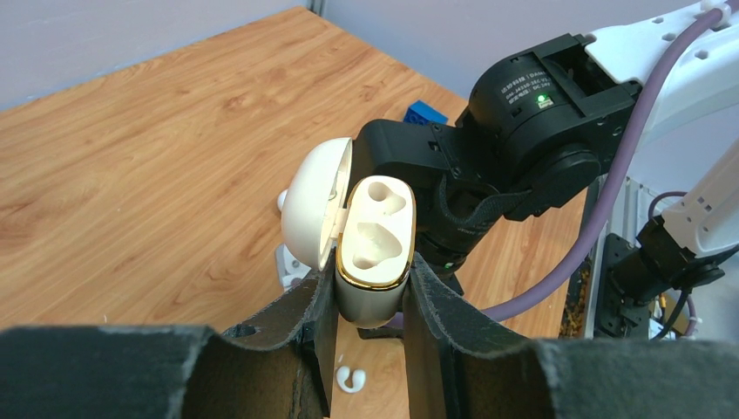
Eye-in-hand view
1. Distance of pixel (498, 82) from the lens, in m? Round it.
Approximately 0.22 m.
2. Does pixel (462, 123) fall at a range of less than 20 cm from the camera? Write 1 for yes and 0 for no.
0
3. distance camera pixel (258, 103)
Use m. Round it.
Approximately 0.58 m.
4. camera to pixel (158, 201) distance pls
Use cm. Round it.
Approximately 43 cm.
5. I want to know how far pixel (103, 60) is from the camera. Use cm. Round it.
Approximately 52 cm.
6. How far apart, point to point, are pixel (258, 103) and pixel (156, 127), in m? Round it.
Approximately 0.15 m.
